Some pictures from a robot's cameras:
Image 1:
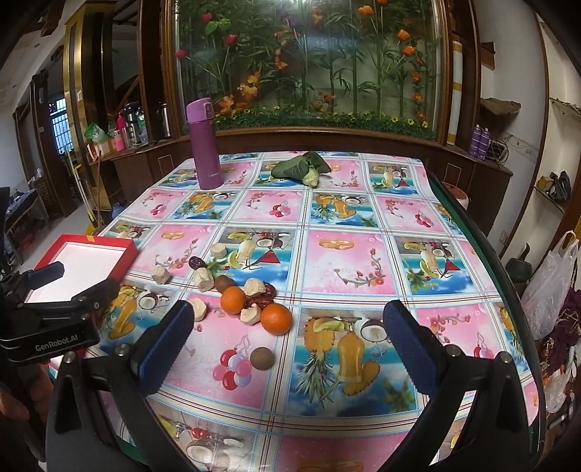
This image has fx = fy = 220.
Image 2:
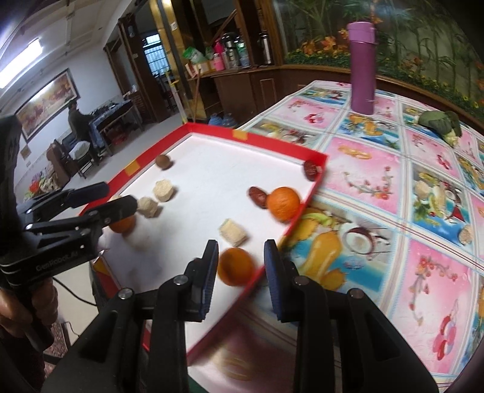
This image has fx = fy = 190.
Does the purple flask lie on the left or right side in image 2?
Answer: right
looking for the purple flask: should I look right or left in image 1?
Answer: left
